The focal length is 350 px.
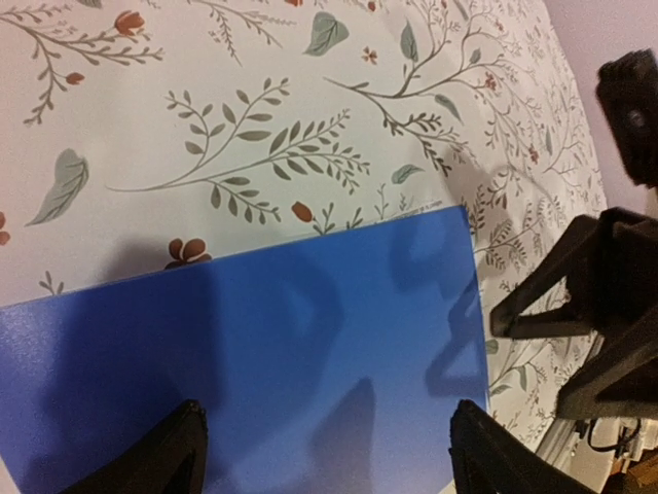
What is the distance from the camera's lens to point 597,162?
0.406 meters

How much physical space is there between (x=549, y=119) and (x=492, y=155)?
0.151 metres

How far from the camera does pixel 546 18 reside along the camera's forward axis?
1.187 feet

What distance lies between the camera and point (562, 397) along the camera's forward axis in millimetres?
91

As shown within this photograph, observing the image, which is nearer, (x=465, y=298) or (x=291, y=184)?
(x=291, y=184)

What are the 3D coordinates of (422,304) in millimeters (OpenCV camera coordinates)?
(46, 30, 164)

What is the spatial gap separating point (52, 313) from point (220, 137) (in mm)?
83

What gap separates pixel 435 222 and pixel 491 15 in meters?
0.232

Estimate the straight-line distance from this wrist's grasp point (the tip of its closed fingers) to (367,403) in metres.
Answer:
0.054

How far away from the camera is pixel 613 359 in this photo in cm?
8.5

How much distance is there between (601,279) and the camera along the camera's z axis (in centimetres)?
14.5

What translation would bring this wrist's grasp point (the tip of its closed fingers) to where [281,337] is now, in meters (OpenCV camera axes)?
(-0.017, -0.018, 0.030)

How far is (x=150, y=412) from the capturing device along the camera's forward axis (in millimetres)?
94

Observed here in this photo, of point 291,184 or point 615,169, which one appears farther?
point 615,169

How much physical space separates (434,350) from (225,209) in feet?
0.399

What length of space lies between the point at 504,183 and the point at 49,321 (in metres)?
0.259

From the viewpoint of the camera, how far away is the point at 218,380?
108 mm

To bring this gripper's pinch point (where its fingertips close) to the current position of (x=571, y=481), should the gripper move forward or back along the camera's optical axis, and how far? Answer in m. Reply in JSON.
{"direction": "back", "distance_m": 0.045}

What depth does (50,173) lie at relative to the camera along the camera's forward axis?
3.42 inches

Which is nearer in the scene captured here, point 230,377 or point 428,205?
point 230,377

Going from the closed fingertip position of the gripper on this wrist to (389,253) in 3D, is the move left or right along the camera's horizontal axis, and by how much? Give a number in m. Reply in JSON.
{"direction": "right", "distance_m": 0.028}

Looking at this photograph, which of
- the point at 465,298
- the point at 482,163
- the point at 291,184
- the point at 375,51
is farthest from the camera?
the point at 482,163

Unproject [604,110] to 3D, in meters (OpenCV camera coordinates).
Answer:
(0.118, -0.056, 0.110)

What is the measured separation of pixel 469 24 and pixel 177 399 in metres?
0.301

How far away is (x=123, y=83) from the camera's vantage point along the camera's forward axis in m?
0.100

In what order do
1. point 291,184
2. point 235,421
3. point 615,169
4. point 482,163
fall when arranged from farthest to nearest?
point 615,169, point 482,163, point 291,184, point 235,421

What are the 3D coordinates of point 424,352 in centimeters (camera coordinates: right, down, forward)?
(4.8, 5.4, 16.2)
